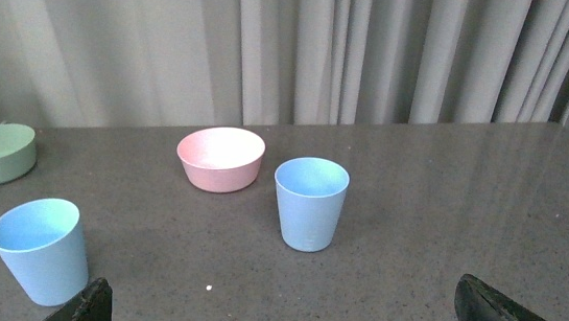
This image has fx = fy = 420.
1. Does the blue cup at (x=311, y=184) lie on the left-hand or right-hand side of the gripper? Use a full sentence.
The blue cup at (x=311, y=184) is positioned to the gripper's right.
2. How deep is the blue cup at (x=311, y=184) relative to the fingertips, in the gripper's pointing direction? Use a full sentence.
Along the tool axis, the blue cup at (x=311, y=184) sits beyond the tool tip by 34.0 cm.
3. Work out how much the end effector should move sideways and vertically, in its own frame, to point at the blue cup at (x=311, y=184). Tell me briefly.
Move 6.3 cm to the right and 15.8 cm down.
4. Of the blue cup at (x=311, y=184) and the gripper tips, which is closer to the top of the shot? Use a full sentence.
The blue cup at (x=311, y=184) is closer to the top edge than the gripper tips.
